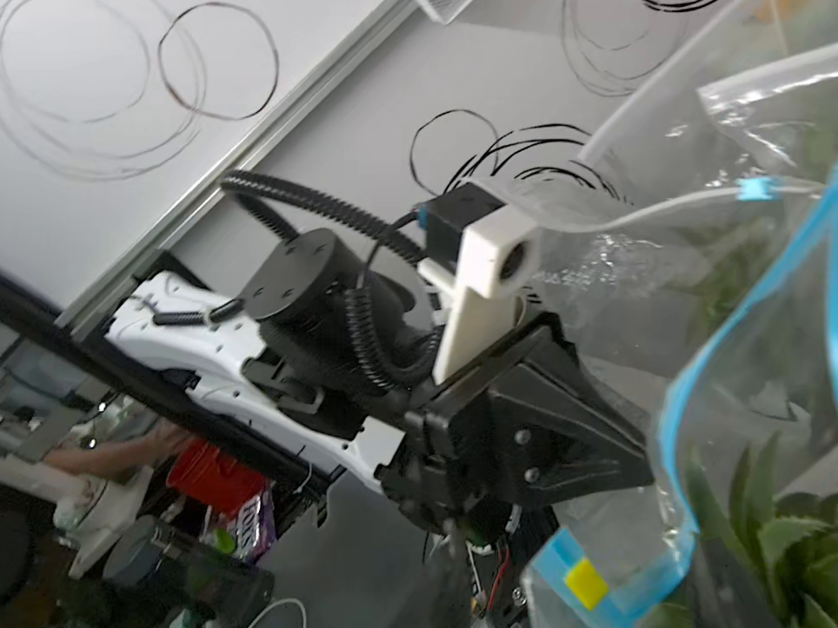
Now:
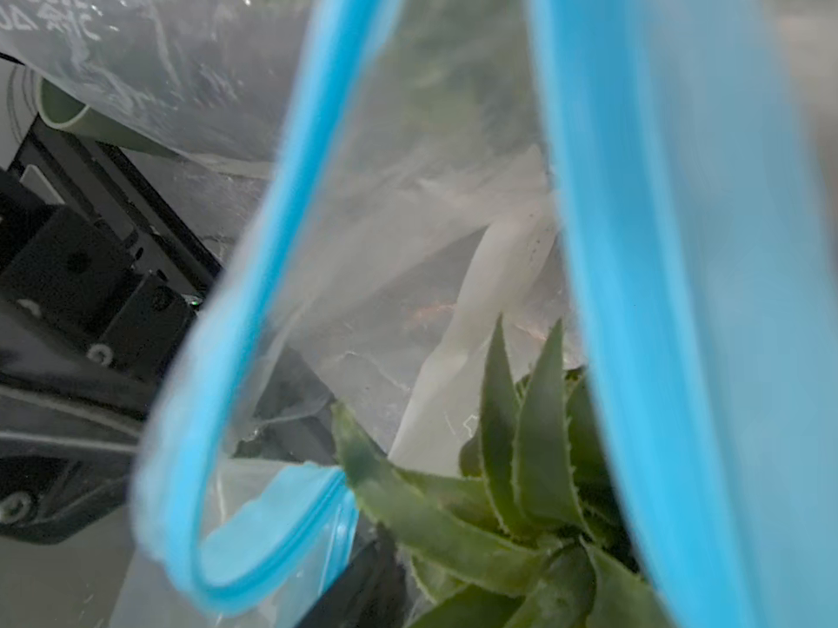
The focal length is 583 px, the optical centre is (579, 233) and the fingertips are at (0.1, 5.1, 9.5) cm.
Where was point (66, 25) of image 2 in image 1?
[573, 284]
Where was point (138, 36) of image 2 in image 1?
[604, 292]
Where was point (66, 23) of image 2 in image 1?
[574, 283]
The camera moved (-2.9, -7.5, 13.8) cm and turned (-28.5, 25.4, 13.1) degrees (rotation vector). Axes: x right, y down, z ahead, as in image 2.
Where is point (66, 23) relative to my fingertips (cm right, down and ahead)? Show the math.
Match in image 1: (574, 283)
Lens distortion: small
With the camera's turn undone = (574, 283) rotated by (28.5, -25.4, -13.1) degrees = (254, -1)
Disparity in x = 254 - 66 = 188 px
Pixels from centre = 254 - 579 = -325 px
Depth = (focal length × move right - pixels from centre × move ahead) / disparity = (583 × (-2.9) - (-325) × 13.8) / 188 = (-1690.7 - (-4485)) / 188 = 2794.3 / 188 = 14.9 cm
Right of the camera ≈ -13.1 cm
Down from the camera ≈ -5.0 cm
From the fingertips = (right, down, depth) - fingertips = (-13.1, -5.0, 14.9) - (0.1, 5.1, 9.5) = (-13.2, -10.1, 5.4) cm
Between the fingers? no
